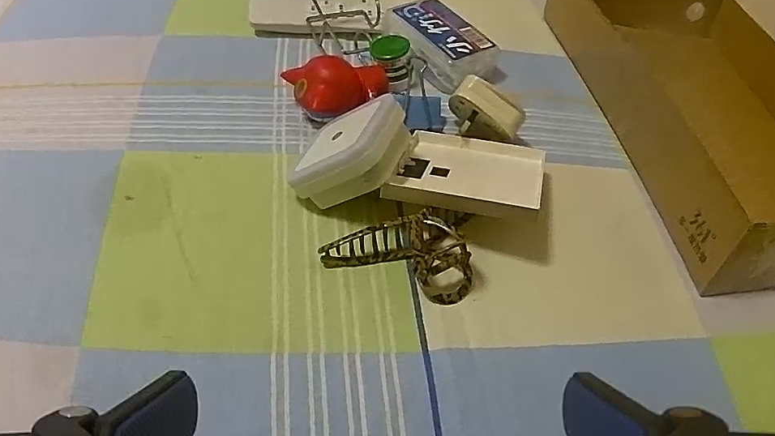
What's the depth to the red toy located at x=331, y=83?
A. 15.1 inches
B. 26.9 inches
A
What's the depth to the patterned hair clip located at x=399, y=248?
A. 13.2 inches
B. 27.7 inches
A
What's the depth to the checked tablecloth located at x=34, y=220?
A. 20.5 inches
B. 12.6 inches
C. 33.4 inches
B
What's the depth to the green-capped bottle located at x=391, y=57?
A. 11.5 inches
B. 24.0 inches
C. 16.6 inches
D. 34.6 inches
C
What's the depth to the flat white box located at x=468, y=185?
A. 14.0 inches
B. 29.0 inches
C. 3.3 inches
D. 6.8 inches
A
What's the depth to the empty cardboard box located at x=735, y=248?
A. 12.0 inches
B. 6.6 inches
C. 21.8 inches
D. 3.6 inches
A
